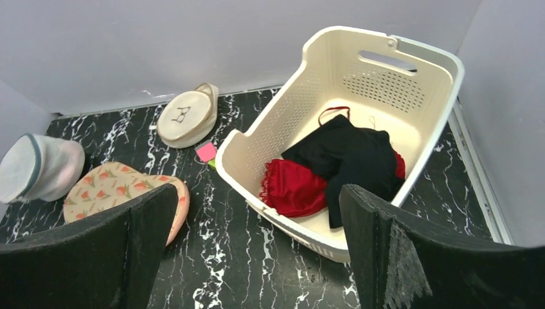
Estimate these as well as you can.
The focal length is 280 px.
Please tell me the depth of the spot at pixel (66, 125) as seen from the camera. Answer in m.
0.846
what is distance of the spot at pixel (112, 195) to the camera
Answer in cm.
60.6
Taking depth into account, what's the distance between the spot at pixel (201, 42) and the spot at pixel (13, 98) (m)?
0.601
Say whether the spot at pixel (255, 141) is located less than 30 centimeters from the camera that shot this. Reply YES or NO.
NO
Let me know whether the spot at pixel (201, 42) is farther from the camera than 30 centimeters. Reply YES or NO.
YES
